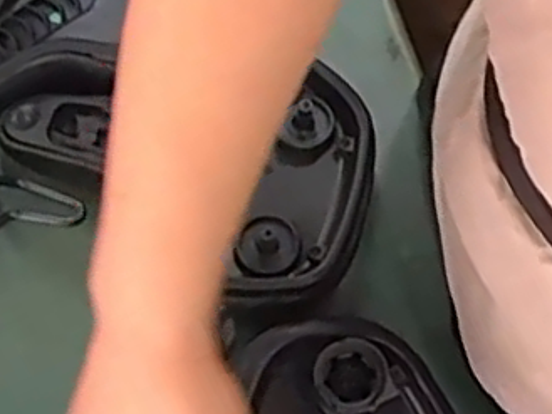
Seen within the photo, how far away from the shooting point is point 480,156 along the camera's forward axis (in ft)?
1.40

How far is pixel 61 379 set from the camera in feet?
2.03

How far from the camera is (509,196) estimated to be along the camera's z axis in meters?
0.41

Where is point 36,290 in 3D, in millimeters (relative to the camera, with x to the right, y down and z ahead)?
(-165, 58, 632)

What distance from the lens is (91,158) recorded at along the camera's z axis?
63.1cm

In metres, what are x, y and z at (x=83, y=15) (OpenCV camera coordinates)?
(-0.136, -0.134, 0.657)

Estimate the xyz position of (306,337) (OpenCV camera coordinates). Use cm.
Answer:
(1.8, 7.9, 56.1)

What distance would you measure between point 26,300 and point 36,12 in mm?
205

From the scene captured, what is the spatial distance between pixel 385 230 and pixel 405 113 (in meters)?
0.09

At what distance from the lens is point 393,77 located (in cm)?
70.5

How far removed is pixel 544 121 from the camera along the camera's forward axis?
1.184 feet

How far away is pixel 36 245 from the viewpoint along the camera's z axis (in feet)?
2.12

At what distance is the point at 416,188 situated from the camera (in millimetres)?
677

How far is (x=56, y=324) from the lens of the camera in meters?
0.63
